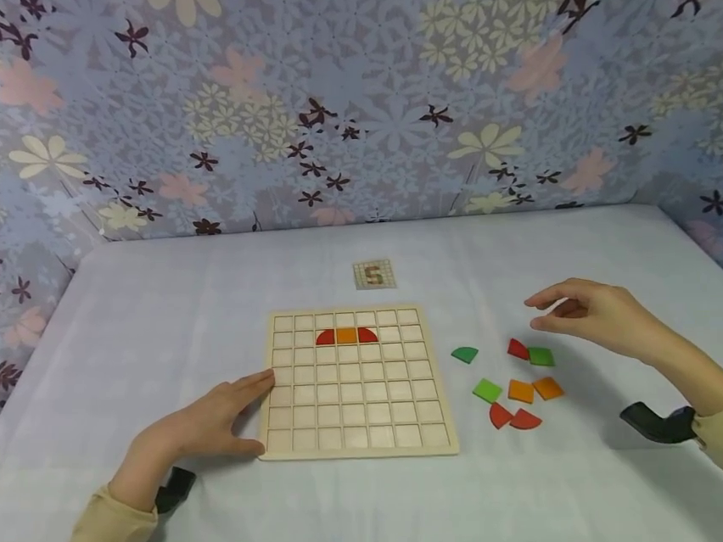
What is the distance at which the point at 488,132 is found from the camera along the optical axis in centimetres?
56.6

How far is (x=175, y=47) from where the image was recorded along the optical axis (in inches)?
17.16

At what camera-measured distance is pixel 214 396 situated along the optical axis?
43.9 cm

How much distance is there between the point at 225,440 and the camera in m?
0.41

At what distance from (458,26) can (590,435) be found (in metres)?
0.50

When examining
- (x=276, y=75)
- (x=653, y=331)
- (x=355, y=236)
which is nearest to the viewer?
(x=653, y=331)

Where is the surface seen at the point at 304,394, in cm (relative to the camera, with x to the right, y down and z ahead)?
(-7.2, 17.1, 50.8)

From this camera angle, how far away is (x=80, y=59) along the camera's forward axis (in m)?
0.44

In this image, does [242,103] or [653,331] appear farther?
[242,103]

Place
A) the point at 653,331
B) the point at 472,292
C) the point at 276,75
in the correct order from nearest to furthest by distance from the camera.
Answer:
1. the point at 653,331
2. the point at 276,75
3. the point at 472,292

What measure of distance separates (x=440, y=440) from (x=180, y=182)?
537 millimetres

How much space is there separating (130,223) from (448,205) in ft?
1.85

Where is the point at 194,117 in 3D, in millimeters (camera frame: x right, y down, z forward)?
(-220, -224, 515)

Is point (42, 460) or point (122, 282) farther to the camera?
point (122, 282)

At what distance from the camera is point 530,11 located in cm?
45.9

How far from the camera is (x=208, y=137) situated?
54.6 centimetres

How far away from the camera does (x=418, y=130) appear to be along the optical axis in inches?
21.75

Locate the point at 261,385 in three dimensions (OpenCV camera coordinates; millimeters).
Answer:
(-122, 156, 490)

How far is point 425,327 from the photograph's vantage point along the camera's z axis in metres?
0.58

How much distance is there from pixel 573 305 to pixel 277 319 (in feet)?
1.21

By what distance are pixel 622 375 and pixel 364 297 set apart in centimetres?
32.9

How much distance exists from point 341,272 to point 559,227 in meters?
0.36

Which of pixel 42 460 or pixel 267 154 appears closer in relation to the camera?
pixel 42 460
